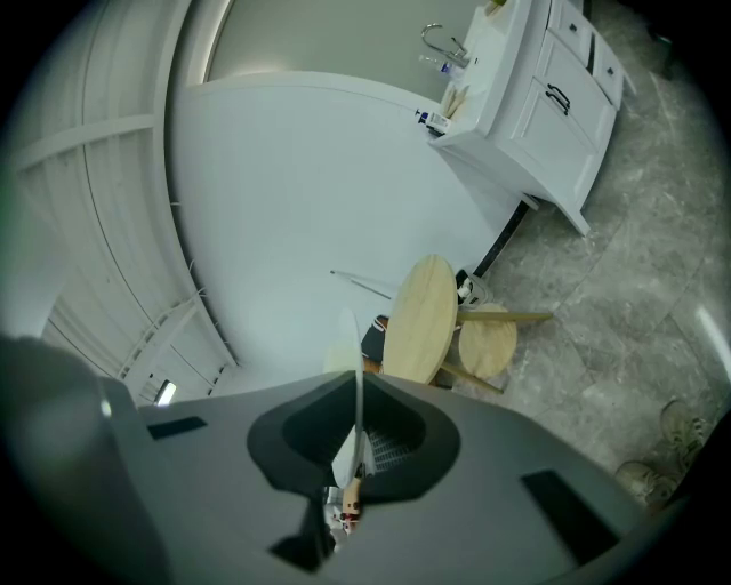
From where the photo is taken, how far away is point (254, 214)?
1059mm

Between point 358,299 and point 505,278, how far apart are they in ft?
3.727

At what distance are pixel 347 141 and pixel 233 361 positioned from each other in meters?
3.702

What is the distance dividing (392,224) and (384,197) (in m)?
0.177

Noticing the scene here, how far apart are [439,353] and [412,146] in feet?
3.221

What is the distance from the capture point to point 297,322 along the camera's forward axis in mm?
1793

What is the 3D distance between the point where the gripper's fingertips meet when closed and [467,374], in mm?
883

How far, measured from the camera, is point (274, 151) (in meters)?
0.794

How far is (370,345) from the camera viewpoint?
1773 millimetres

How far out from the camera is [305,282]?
1.418 meters

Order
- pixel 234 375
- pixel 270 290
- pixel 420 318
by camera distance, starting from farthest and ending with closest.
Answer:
pixel 234 375 → pixel 270 290 → pixel 420 318

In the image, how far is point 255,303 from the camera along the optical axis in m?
1.673

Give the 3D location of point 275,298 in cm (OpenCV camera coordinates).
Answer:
(-86.9, 9.5, 158.8)

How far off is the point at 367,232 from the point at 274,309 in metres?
1.271

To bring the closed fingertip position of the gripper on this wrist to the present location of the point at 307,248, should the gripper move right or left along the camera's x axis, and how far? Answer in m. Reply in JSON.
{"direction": "left", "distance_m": 0.404}

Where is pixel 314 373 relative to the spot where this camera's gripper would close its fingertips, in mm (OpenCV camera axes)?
(-815, 1340, 2535)

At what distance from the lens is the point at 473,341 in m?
0.802

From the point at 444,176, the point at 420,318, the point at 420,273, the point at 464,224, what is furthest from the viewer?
the point at 464,224

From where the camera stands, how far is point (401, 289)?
93.2 centimetres

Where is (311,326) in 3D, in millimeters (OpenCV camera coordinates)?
(-573, 401, 1798)

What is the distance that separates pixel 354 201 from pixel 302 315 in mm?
1227

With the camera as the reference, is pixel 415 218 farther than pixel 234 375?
No

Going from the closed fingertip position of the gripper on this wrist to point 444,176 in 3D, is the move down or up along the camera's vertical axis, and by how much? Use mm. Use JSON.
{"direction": "up", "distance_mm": 686}

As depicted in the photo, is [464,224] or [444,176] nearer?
[444,176]

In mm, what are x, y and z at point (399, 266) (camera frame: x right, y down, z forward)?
(253, -162, 1233)

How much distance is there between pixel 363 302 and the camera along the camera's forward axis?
4.887 feet

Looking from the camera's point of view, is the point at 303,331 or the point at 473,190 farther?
the point at 303,331
